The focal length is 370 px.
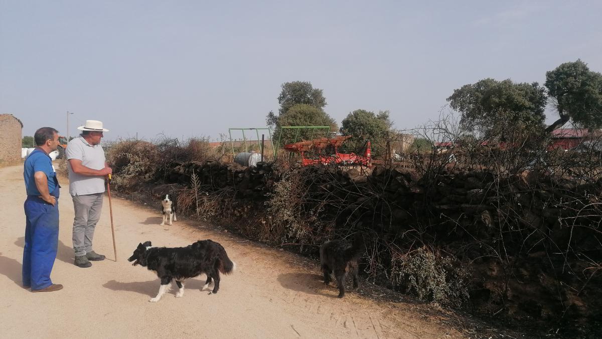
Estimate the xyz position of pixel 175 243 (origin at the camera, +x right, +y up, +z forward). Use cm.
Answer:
(-261, -155, 772)

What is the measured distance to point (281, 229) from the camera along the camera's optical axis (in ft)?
25.5

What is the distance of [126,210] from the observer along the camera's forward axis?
11406mm

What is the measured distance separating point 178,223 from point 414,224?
628 centimetres

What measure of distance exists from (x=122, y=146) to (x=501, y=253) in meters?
16.2

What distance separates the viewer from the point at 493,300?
4875 mm

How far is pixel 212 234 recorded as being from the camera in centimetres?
874

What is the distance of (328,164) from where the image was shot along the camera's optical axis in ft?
25.4

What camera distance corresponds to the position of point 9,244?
7.05 meters

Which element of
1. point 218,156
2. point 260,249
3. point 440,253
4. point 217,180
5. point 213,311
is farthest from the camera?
point 218,156

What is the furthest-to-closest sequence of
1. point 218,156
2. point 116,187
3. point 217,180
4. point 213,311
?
point 116,187, point 218,156, point 217,180, point 213,311

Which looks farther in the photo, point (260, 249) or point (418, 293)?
point (260, 249)

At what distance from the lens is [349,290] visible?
548 cm

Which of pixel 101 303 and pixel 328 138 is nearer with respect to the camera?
pixel 101 303

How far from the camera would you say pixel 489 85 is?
2366 centimetres

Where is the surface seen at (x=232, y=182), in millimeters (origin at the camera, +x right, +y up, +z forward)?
(-1877, -355, 10086)

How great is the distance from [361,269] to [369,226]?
0.80 meters

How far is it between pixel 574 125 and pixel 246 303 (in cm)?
527

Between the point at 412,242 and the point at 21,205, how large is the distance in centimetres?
1173

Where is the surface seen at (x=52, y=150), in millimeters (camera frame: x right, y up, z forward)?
(-3560, 266, 5320)

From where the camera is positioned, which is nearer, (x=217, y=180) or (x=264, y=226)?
(x=264, y=226)

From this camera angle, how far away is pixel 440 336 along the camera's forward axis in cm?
424

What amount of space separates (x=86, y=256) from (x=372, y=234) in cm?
472
